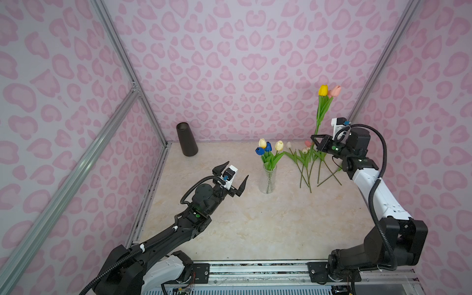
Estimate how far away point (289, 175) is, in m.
1.06
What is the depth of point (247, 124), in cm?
116.3
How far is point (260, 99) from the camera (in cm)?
102.9
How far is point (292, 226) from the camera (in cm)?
87.9
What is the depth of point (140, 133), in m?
1.00
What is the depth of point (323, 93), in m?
0.75
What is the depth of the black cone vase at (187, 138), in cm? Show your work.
Edges: (182, 121), (192, 156)
True size ≈ 22.2 cm
Size in pixels = √((192 − 182)² + (156 − 121)²) = 36 px
Focal length ≈ 180 px
Distance = focal length × true size ÷ size in pixels = 180 × 22.2 ÷ 36 = 111.0 cm
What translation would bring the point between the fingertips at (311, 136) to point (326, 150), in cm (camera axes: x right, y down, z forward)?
2.8, 6.4, -7.9
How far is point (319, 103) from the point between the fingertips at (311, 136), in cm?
14.0
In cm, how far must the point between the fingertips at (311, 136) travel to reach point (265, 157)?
22.4
